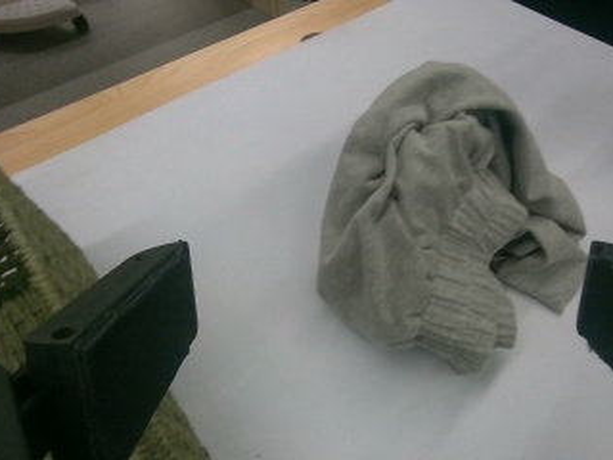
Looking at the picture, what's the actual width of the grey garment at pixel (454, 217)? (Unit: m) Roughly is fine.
0.17 meters
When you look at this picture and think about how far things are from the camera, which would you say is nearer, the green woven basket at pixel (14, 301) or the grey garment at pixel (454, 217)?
the grey garment
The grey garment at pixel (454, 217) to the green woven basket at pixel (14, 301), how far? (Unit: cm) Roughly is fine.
30 centimeters
